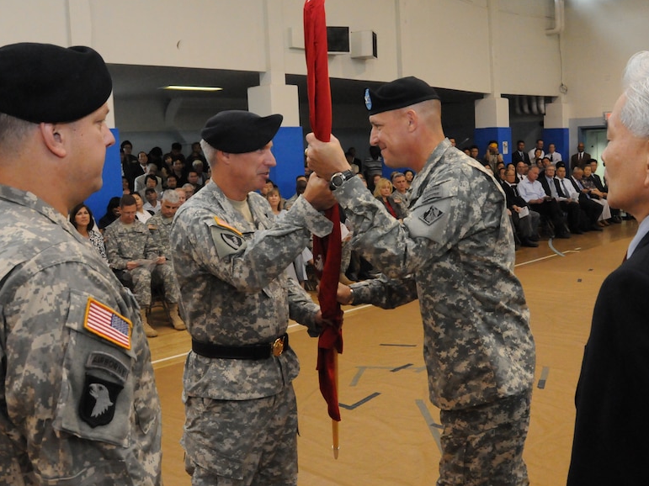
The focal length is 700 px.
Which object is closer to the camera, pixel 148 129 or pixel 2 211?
pixel 2 211

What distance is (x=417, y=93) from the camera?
7.93 feet

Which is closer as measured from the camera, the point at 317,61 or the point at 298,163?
the point at 317,61

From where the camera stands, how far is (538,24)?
1611 cm

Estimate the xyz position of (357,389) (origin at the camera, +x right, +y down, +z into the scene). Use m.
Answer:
(0.23, 1.00, 4.79)

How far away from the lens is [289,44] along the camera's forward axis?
33.9ft

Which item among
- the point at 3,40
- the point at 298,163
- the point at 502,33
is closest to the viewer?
the point at 3,40

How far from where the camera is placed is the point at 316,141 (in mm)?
2189

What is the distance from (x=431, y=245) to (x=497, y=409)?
1.91 feet

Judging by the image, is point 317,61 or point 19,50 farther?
point 317,61

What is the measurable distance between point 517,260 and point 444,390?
26.8 feet

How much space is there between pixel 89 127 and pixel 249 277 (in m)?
0.92

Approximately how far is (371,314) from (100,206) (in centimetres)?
349

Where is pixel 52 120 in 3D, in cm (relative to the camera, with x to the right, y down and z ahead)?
(-47, -21, 125)

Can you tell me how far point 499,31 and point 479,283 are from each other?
13.9 m

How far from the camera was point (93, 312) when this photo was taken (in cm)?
115

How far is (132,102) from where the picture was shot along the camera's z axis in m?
15.0

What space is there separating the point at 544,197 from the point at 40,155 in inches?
473

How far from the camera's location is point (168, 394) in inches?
193

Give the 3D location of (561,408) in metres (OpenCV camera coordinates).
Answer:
(1.44, 1.01, 4.21)

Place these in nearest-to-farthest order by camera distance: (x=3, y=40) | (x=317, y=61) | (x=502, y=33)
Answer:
(x=317, y=61) < (x=3, y=40) < (x=502, y=33)

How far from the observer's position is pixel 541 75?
53.7 feet

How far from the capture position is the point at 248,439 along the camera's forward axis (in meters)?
2.33
